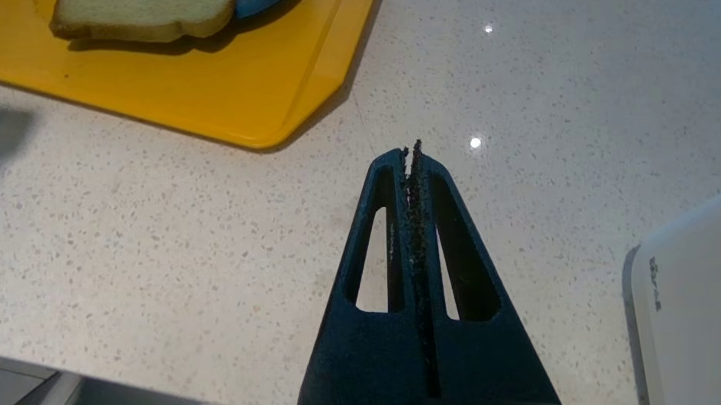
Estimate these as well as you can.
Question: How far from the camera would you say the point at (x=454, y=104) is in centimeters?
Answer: 38.9

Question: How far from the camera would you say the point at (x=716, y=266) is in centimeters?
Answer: 26.2

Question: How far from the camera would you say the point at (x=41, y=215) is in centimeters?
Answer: 32.3

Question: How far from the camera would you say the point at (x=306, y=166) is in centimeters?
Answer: 35.5

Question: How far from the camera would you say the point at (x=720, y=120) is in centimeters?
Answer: 40.8

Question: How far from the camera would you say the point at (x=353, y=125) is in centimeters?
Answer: 37.3

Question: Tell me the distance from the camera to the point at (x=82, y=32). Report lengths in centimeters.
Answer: 36.8

